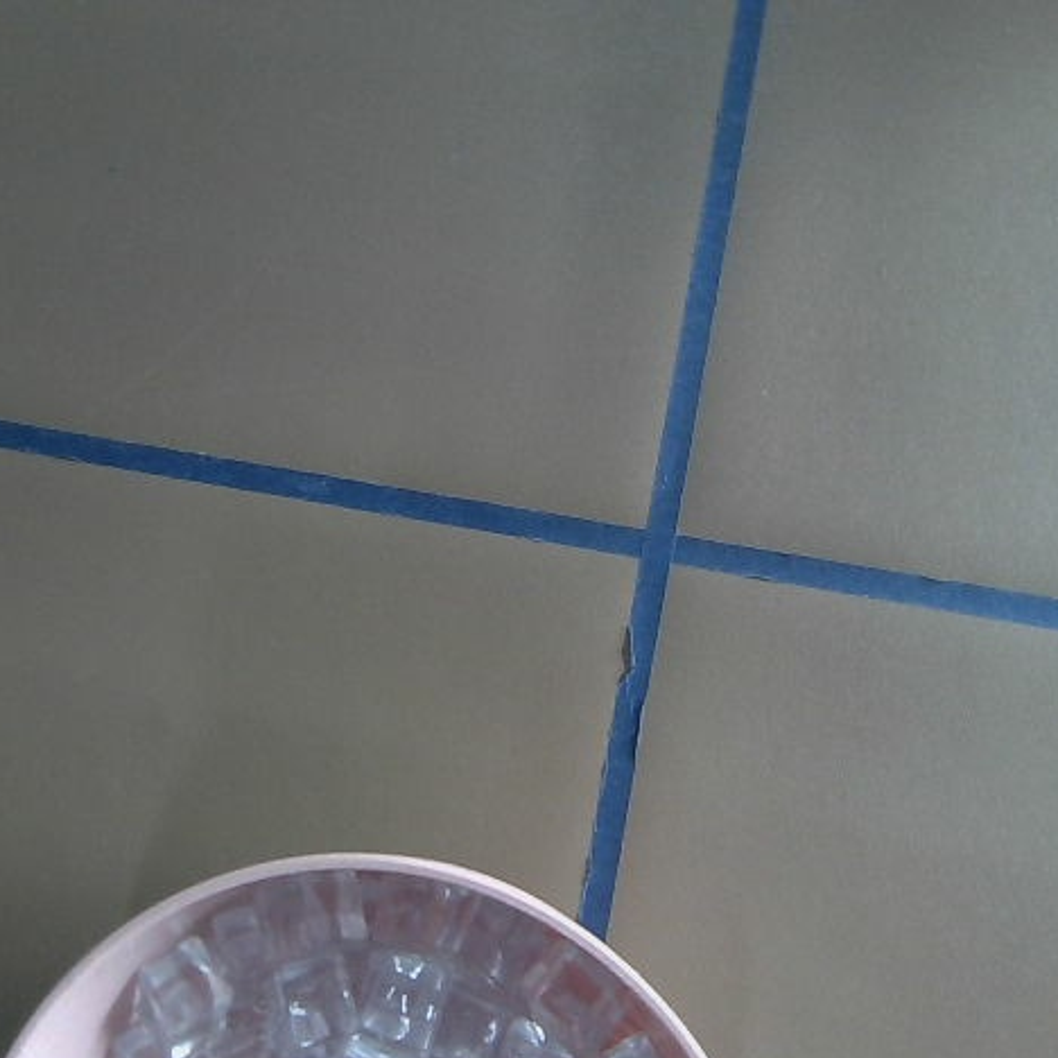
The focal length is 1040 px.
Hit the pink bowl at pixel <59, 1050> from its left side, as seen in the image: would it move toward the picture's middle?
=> Yes.
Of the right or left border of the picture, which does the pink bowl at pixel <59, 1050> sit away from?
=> Right.
